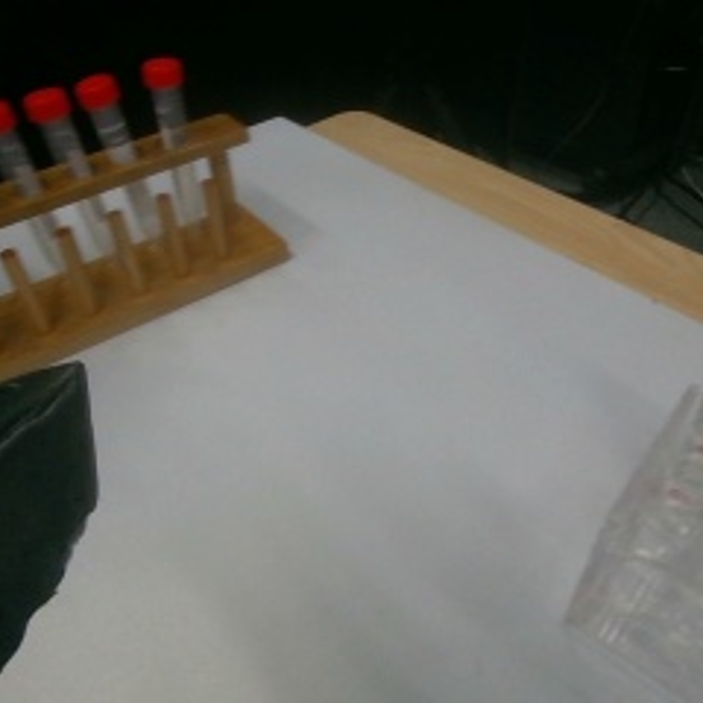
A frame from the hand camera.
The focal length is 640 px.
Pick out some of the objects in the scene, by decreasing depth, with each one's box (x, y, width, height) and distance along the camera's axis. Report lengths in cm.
- test tube with red cap: [141, 56, 61, 167]; 37.1 cm
- test tube with red cap: [73, 73, 85, 164]; 35.4 cm
- test tube with red cap: [23, 85, 91, 167]; 34.4 cm

